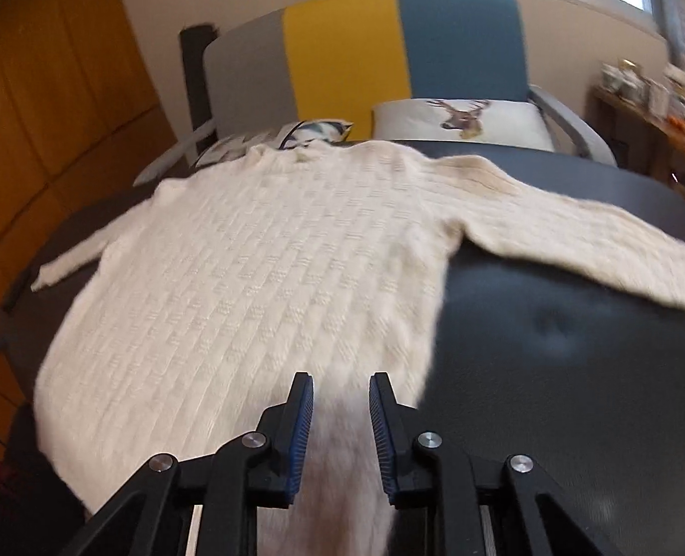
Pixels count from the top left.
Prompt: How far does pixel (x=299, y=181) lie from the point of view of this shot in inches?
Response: About 14.8 inches

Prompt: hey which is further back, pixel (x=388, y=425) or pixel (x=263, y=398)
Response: Pixel (x=263, y=398)

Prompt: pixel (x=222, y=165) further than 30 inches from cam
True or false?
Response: False

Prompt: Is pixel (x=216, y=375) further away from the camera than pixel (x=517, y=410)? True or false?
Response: True

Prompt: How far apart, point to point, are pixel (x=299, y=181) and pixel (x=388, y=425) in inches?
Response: About 13.5 inches

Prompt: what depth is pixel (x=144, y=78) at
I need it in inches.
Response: About 42.1 inches

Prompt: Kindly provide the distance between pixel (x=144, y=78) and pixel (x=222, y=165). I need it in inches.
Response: About 51.3 inches

